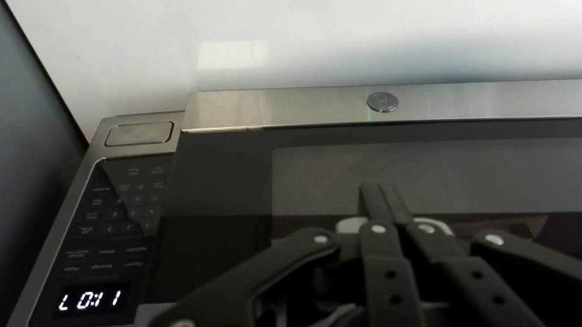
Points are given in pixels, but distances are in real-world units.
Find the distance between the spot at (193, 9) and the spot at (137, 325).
27.8 cm

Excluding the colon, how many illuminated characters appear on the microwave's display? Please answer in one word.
Four

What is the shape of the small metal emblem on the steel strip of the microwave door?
Round

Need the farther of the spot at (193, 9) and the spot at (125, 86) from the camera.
the spot at (125, 86)

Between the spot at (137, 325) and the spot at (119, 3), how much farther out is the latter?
12.6 cm

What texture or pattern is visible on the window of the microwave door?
A fine mesh pattern

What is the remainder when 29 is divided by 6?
The remainder when 29 is divided by 6 is 5.

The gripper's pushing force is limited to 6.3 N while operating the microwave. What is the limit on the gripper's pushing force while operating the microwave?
The gripper's pushing force is limited to 6.3 N.

